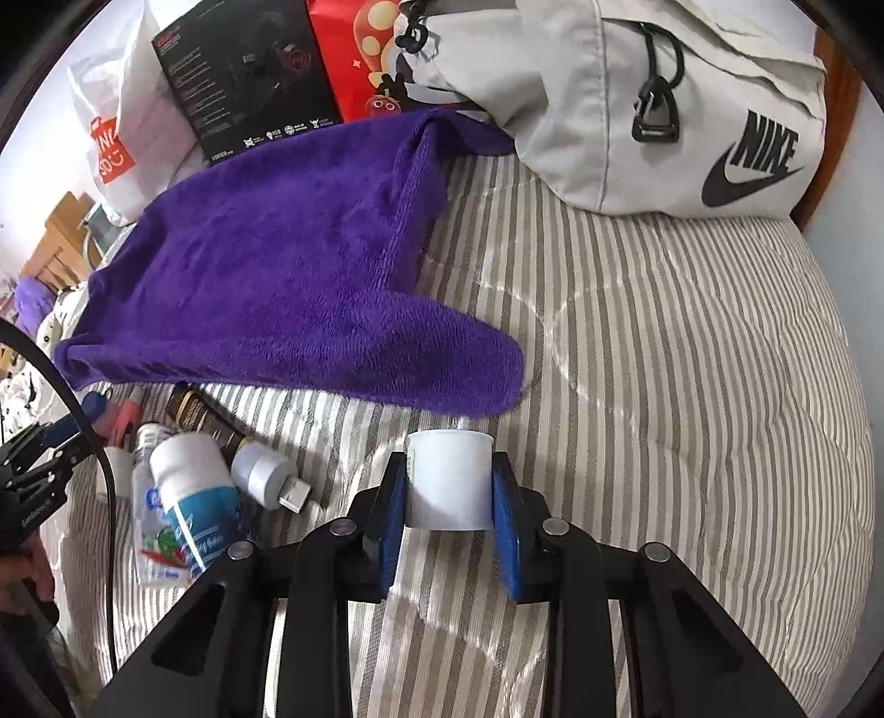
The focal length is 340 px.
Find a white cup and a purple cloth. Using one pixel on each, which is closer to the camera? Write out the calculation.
White cup: at (449, 462), depth ≈ 9.8 cm
Purple cloth: at (271, 270), depth ≈ 18.1 cm
Depths: 9.8 < 18.1
Closer to the camera: white cup
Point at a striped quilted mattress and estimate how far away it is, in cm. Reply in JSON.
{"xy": [692, 410], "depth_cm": 12.4}
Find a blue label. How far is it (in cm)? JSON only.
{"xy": [207, 519], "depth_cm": 9.2}
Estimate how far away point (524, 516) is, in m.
0.08
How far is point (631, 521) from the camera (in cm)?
10.9
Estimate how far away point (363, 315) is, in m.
0.11
